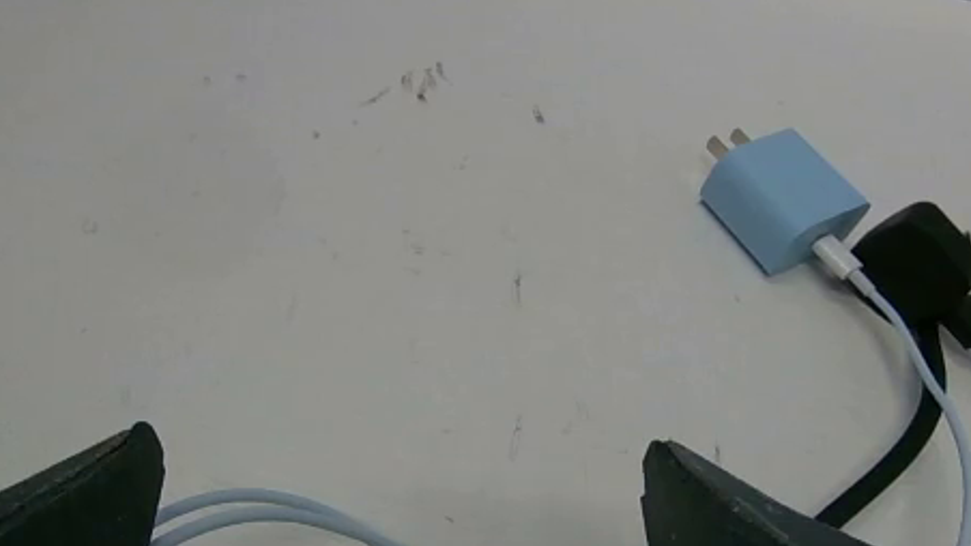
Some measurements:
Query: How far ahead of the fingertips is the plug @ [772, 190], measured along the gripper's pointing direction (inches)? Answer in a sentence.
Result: The plug @ [772, 190] lies ahead of the gripper tips, along the gripper axis, by 6.2 inches.
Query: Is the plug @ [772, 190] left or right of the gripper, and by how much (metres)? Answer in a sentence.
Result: The sideways correction needed to align the end effector with the plug @ [772, 190] is 0.126 metres right.
